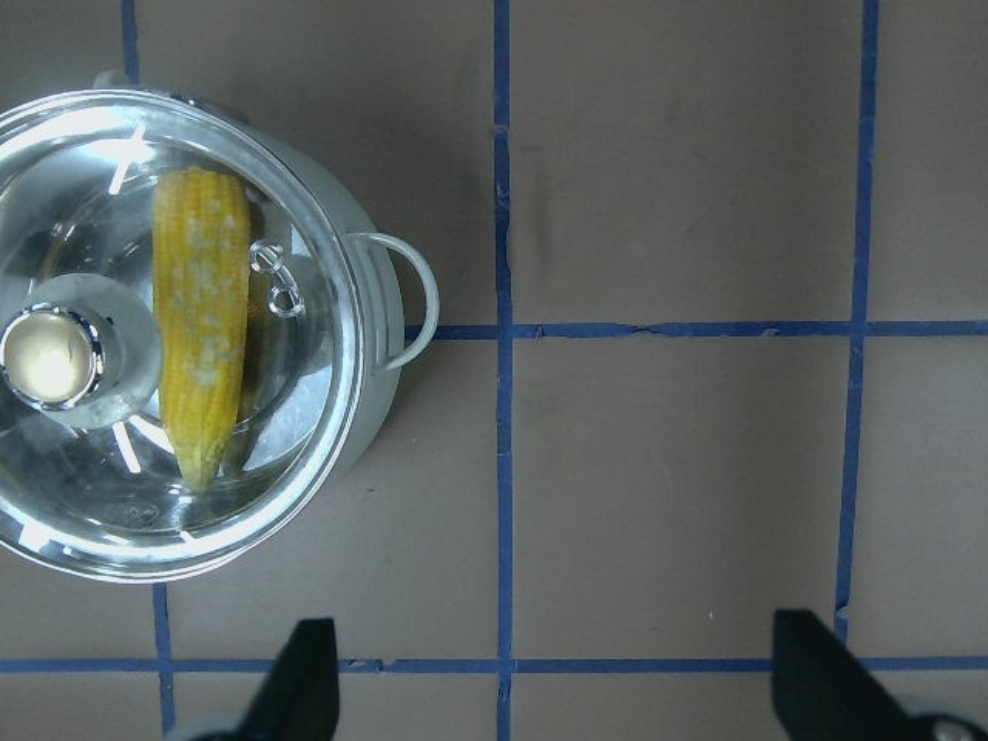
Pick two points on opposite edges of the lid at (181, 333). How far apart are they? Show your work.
True span ≈ 23.1 cm
Edges: (181, 101), (181, 575)
Span in pixels = 575 − 101 = 474 px
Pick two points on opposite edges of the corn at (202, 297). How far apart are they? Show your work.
True span ≈ 18.1 cm
Edges: (202, 169), (202, 491)
Span in pixels = 491 − 169 = 322 px
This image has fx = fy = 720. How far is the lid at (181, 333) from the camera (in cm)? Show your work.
Depth = focal length × true span / span in pixels = 720 × 23.1 / 474 = 35.1 cm
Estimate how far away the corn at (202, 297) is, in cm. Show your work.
Depth = focal length × true span / span in pixels = 720 × 18.1 / 322 = 40.5 cm
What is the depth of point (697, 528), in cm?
49.5
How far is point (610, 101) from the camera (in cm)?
46.2
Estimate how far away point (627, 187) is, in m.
0.468
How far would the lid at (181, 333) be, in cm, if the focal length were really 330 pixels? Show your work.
Depth = focal length × true span / span in pixels = 330 × 23.1 / 474 = 16.1 cm
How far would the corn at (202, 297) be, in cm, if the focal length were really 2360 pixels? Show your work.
Depth = focal length × true span / span in pixels = 2360 × 18.1 / 322 = 132.7 cm
